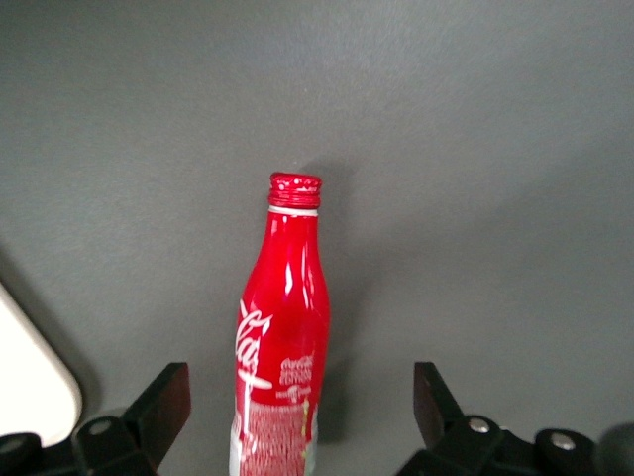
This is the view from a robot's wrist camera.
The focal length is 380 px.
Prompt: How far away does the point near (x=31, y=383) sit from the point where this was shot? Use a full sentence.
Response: The distance between the lens and the point near (x=31, y=383) is 240 mm.

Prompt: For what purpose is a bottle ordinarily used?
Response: A bottle is ordinarily used to hold liquids, such as beverages.

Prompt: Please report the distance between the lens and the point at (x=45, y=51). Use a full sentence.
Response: From where the picture was taken, the point at (x=45, y=51) is about 215 mm away.

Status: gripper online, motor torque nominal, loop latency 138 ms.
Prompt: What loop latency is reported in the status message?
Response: The reported loop latency is 138 ms.

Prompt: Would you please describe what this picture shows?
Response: The picture shows a red bottle with white lettering on a plain grey surface, with a white object partly visible at the left edge and dark gripper fingers at the bottom.

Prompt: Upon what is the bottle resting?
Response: On a grey surface.

